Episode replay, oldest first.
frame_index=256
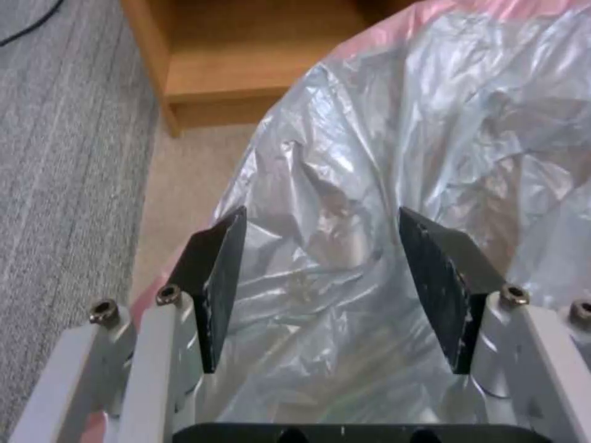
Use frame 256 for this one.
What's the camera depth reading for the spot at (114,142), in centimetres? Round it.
50 centimeters

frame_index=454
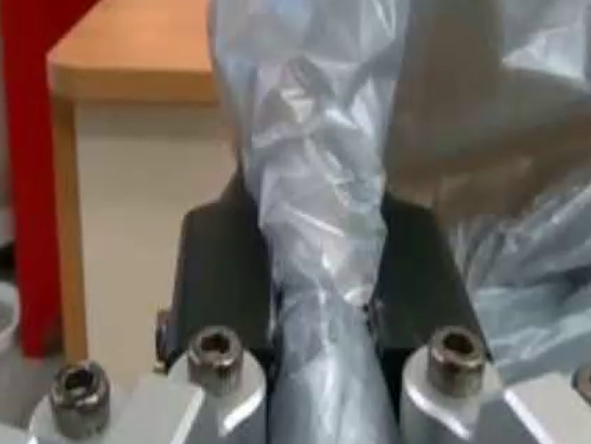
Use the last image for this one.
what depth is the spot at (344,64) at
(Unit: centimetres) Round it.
10 centimeters

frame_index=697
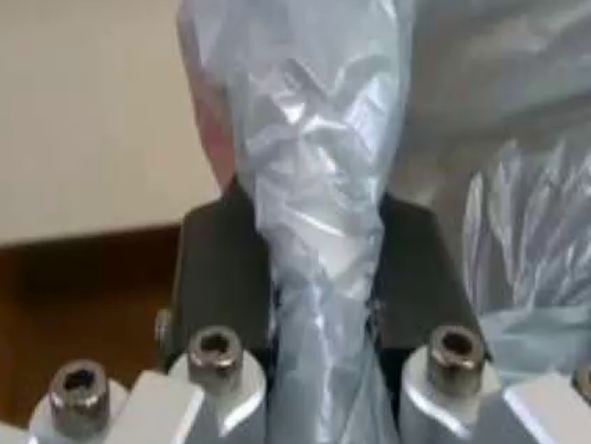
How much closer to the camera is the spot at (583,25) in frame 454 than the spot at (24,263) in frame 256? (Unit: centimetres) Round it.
29 centimeters

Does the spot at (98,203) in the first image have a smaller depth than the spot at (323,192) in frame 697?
No

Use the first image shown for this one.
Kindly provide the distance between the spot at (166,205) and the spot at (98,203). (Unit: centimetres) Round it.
11 centimeters

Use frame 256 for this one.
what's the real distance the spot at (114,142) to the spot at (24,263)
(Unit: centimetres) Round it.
18 centimeters

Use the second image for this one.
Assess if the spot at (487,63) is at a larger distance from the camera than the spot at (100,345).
No

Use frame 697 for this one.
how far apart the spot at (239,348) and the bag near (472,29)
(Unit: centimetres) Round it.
7 centimeters

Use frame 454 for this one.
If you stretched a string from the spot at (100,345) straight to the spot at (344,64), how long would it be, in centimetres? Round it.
30 centimeters

